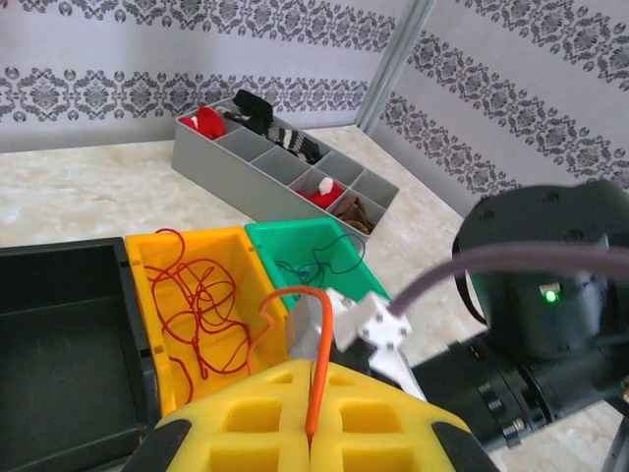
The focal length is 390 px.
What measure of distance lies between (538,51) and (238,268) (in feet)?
2.007

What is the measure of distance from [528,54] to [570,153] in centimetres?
18.2

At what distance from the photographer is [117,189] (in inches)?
19.95

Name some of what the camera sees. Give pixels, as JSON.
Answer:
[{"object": "orange strand", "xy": [320, 365]}]

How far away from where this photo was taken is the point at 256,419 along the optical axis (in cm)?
7.4

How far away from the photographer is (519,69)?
661mm

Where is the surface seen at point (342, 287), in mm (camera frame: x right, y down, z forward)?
(41, 58, 465)

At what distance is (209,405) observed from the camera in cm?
6.9

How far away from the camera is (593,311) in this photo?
6.38 inches

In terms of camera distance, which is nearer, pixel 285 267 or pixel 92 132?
pixel 285 267

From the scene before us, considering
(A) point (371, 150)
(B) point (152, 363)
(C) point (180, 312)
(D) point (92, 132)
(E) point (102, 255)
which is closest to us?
(B) point (152, 363)

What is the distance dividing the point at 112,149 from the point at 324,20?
414 millimetres

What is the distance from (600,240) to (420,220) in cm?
56.5

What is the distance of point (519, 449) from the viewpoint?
0.425 m

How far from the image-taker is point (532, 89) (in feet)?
2.147

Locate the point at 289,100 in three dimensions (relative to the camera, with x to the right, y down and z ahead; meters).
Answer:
(-0.036, -0.267, 0.745)

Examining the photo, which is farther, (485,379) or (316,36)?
(316,36)

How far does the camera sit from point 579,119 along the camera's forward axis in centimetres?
61.5
